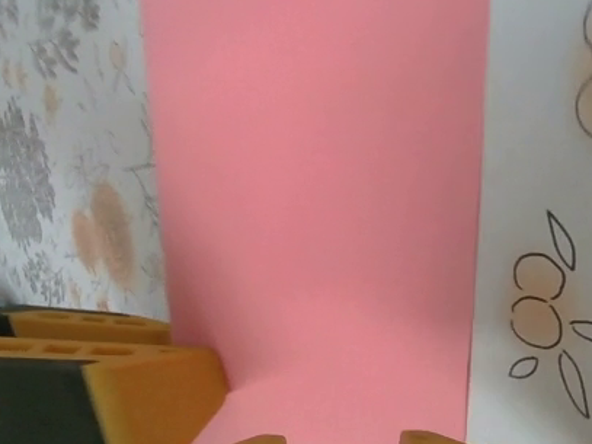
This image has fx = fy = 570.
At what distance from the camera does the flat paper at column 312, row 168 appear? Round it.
12 cm

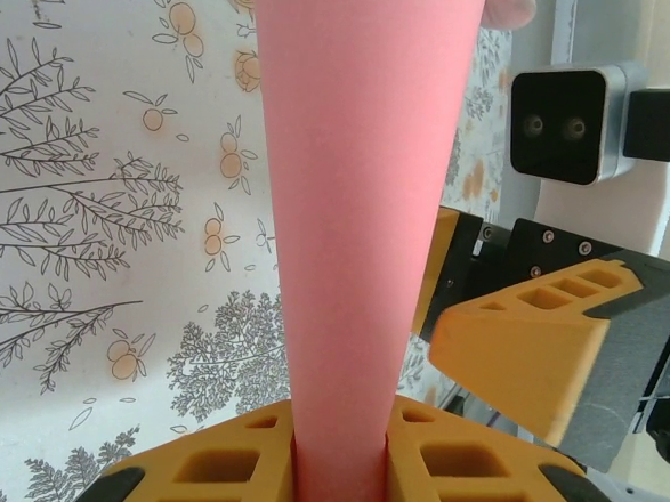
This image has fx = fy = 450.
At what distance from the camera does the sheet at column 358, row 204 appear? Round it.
6 cm

